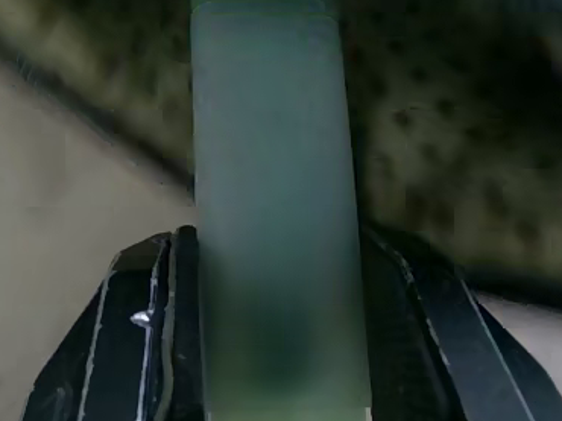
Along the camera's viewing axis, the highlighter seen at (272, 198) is 3.4in out.
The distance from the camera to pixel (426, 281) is 2.9in.
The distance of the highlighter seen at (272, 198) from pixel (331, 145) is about 0.5in.
